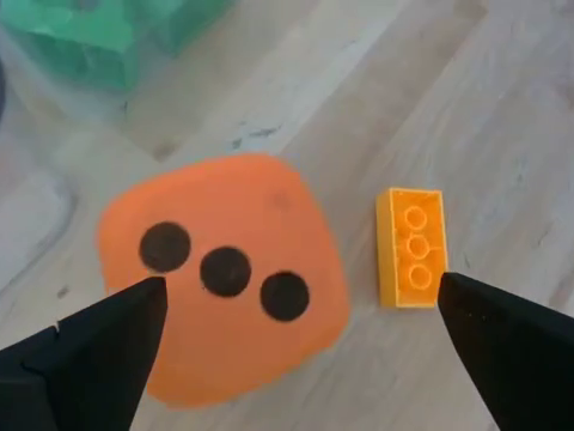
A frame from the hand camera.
Estimate how far from the lens the brick seen at (411, 246) is. In centimetres, please. -> Around 22 cm.
Work out whether the point at (244, 65) or the die seen at (226, 275) is the more distant one. -> The point at (244, 65).
Is it the case that the point at (464, 208) lies farther from the camera than the point at (87, 265)? -> Yes.
Please report the distance between the lens and the point at (358, 325). In centimetres, please. -> Around 22 cm.
For the point at (437, 404) and the point at (444, 76), whose distance to the camera is larger? -> The point at (444, 76).
Distance of the point at (71, 89) from the lens? In centimetres, please. -> Around 21 cm.
